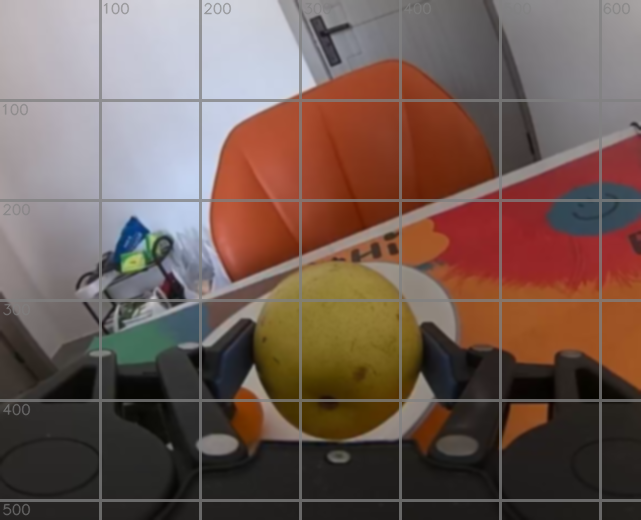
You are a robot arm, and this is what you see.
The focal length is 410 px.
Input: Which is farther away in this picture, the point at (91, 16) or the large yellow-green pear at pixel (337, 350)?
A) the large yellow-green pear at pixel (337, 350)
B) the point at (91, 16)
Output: B) the point at (91, 16)
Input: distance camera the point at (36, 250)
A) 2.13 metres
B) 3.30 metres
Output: A) 2.13 metres
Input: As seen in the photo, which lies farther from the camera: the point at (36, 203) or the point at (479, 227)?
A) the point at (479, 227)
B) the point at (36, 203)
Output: B) the point at (36, 203)
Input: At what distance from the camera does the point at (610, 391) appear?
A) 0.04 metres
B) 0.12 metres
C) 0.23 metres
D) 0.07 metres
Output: D) 0.07 metres
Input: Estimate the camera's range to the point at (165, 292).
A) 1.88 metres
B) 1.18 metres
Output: A) 1.88 metres
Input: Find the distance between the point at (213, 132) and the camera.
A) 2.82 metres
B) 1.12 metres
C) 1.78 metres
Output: C) 1.78 metres
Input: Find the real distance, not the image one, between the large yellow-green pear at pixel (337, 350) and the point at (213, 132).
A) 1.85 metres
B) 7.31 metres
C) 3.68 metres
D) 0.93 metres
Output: A) 1.85 metres
